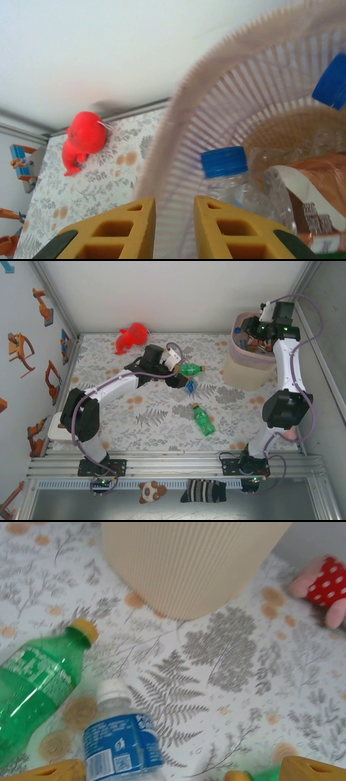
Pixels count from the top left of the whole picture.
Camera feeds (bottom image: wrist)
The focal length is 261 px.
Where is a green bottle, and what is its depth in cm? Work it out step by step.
Location: (24, 694)
Endpoints: (2, 664), (55, 712)
Size in pixels = √((55 - 2)² + (712 - 664)²) = 72 px
True size ≈ 5.9 cm
Depth = focal length × true size / size in pixels = 261 × 5.9 / 72 = 21.4 cm
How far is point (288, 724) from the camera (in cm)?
32.9
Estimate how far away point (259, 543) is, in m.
0.285
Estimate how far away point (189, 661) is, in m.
0.337
